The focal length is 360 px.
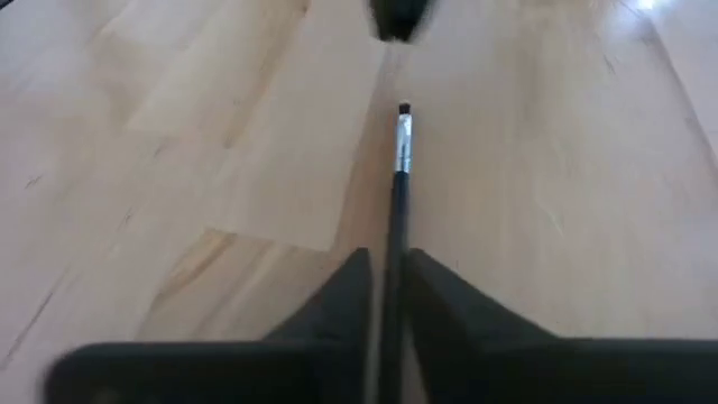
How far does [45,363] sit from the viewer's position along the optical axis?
6.9 centimetres

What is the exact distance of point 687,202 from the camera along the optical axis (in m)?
0.091

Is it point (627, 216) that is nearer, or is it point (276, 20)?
point (627, 216)

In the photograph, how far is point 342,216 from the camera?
0.084 m

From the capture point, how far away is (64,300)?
0.239 ft

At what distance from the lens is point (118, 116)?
0.307 ft

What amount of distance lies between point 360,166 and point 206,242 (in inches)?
1.57

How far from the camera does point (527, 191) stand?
90 millimetres

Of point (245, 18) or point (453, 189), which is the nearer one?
point (453, 189)

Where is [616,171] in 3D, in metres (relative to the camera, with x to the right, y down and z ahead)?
(0.068, -0.009, 0.095)

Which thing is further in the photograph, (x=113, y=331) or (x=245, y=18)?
(x=245, y=18)

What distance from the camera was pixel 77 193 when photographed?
0.272 feet

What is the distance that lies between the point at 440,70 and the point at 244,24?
0.207ft

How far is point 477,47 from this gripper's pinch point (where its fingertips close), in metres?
0.074

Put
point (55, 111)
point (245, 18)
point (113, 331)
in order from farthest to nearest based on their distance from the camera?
point (245, 18), point (55, 111), point (113, 331)

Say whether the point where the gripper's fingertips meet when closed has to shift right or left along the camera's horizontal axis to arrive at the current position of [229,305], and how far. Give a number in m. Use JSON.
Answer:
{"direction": "left", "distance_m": 0.036}

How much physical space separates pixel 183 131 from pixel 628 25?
149 millimetres

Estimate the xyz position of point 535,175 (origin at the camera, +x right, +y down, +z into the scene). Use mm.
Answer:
(46, -7, 93)

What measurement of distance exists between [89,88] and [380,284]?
93mm

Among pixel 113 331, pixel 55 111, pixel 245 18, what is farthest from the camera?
pixel 245 18

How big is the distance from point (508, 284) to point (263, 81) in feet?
0.271

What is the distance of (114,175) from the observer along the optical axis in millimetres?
86

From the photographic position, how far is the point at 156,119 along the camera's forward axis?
3.70 inches

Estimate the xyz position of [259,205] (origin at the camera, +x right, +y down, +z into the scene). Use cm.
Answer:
(-2.2, 0.0, 8.4)

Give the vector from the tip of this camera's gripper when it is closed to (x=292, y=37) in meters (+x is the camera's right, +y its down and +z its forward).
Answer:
(-0.030, -0.070, 0.003)
